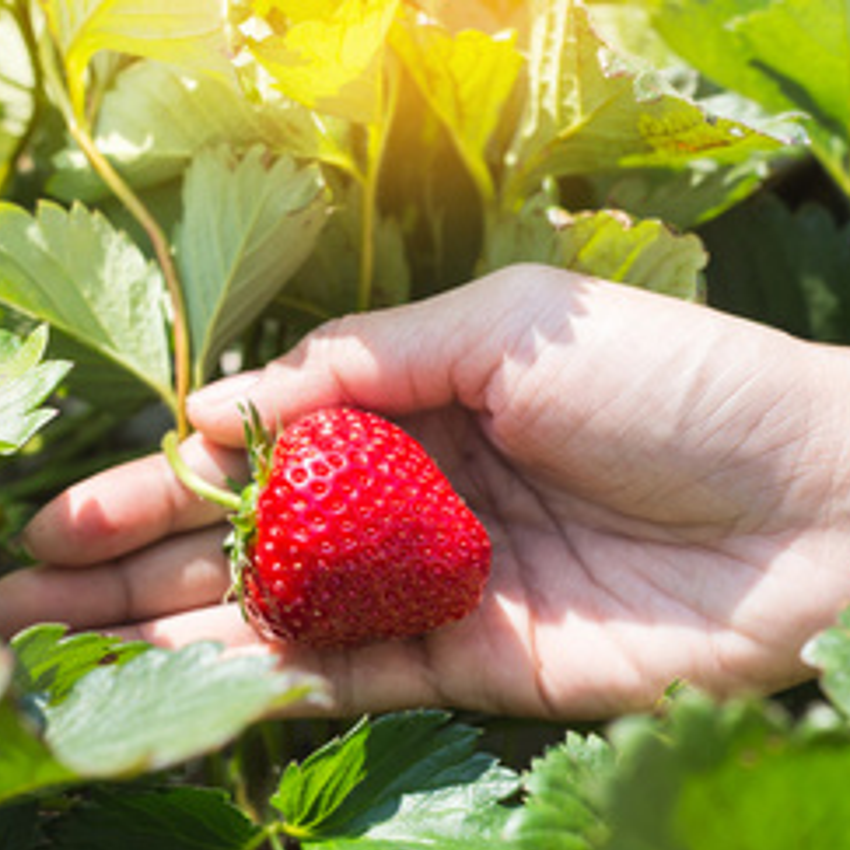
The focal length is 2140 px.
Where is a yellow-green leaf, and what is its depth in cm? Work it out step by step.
Position in the image: (463, 85)
Opposite edges: (435, 26), (491, 194)
Size in the image = sqrt((491 - 435)**2 + (194 - 26)**2) = 177 px
Actual size ~ 3.6 cm
Depth = focal length * actual size / size in the image = 2140 * 3.6 / 177 = 43.5 cm
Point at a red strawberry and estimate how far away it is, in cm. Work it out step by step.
Position in the image: (351, 536)
Opposite edges: (246, 491), (480, 589)
Size in the image = sqrt((480 - 246)**2 + (589 - 491)**2) = 254 px
Actual size ~ 5.1 cm
Depth = focal length * actual size / size in the image = 2140 * 5.1 / 254 = 43.0 cm
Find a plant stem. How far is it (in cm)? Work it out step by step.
Position in the image: (159, 250)
Opposite edges: (61, 75), (187, 435)
Size in the image = sqrt((187 - 61)**2 + (435 - 75)**2) = 381 px
Actual size ~ 8.0 cm
Depth = focal length * actual size / size in the image = 2140 * 8.0 / 381 = 44.9 cm
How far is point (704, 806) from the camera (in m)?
0.30
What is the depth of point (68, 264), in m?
0.44
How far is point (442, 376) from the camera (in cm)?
45.1
